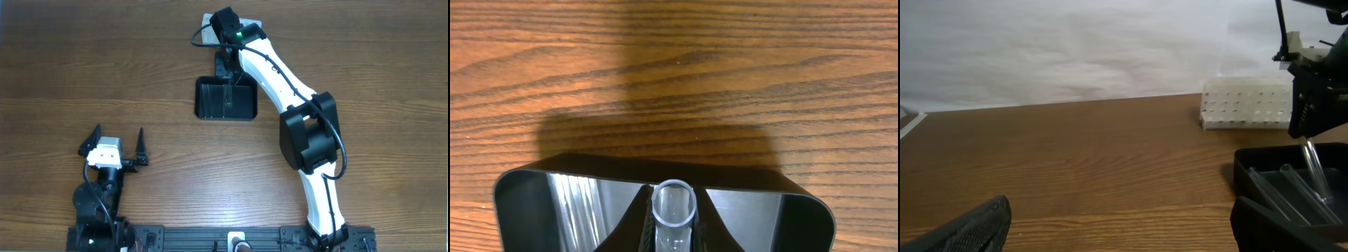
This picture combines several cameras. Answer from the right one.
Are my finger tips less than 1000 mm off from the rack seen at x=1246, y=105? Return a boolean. true
